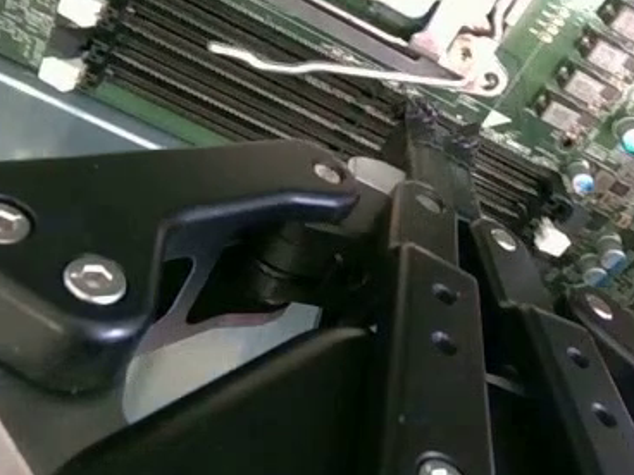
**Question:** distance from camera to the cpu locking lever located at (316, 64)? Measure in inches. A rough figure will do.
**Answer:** Roughly 8 inches.

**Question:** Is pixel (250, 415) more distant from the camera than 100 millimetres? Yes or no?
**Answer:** No.

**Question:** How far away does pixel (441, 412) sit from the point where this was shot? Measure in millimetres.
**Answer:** Roughly 72 millimetres.

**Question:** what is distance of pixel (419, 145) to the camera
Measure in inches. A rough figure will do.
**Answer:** Roughly 6 inches.

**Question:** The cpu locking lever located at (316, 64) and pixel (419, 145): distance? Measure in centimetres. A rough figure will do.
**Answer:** Roughly 6 centimetres.

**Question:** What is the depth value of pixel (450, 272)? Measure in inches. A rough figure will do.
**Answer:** Roughly 4 inches.

